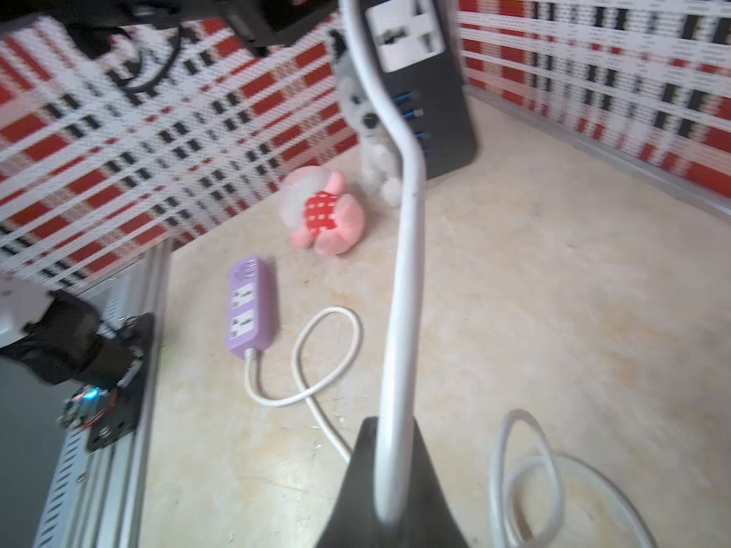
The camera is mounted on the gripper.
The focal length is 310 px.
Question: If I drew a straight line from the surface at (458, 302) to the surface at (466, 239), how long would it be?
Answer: 3.8 inches.

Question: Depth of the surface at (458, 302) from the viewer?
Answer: 14.5 inches.

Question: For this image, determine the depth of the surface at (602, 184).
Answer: 15.2 inches.

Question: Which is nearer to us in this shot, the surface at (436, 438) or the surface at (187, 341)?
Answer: The surface at (436, 438).

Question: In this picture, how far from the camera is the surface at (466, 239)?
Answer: 16.5 inches.

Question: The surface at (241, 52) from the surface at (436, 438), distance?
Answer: 26.1 inches.

